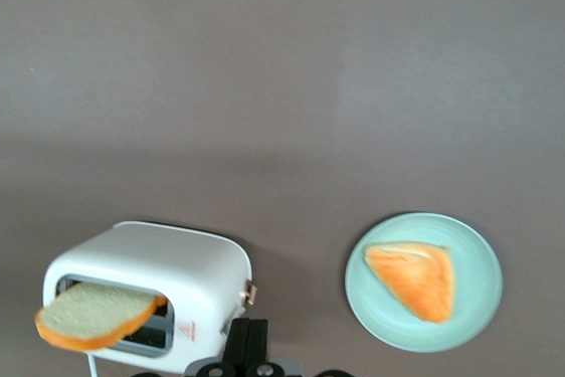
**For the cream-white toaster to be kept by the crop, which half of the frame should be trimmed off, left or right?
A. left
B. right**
B

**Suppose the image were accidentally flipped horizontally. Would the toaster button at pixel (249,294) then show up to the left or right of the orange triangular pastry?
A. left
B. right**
B

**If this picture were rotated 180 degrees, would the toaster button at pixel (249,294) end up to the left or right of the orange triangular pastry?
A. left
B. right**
B

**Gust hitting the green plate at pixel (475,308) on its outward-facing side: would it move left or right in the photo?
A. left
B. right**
A

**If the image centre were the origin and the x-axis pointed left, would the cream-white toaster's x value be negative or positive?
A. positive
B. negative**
A

